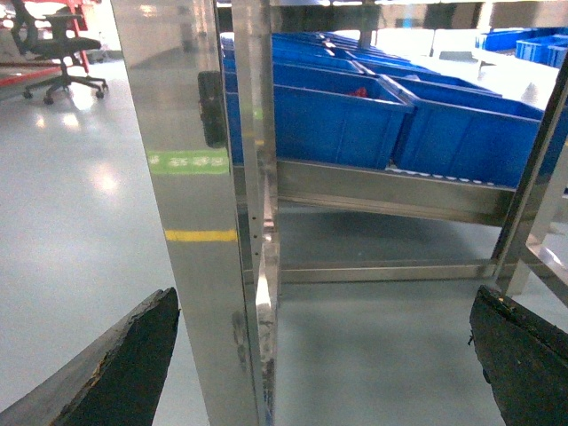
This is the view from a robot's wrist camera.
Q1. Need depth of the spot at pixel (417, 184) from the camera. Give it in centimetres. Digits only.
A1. 83.6

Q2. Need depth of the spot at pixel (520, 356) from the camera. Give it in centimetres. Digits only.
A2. 8.0

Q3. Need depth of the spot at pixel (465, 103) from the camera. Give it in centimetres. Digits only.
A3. 111.6

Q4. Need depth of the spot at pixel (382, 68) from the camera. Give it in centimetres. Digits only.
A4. 144.5

